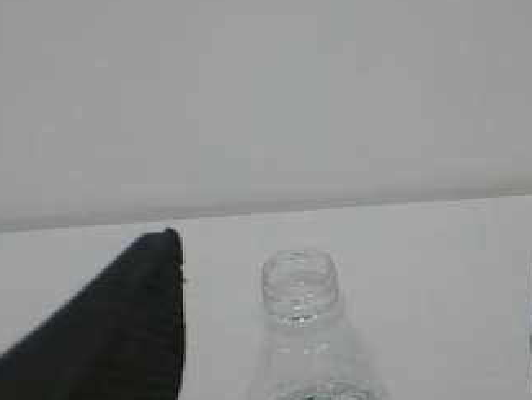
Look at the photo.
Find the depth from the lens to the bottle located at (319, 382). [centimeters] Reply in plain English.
The bottle located at (319, 382) has a depth from the camera of 32.0 centimetres.
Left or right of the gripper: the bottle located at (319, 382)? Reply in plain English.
For alignment with the bottle located at (319, 382), the direction of travel is left.
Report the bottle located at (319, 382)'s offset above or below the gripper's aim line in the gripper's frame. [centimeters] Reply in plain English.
Measured in the wrist cam image, the bottle located at (319, 382)'s vertical distance from the end effector's aim line is 16.6 centimetres down.
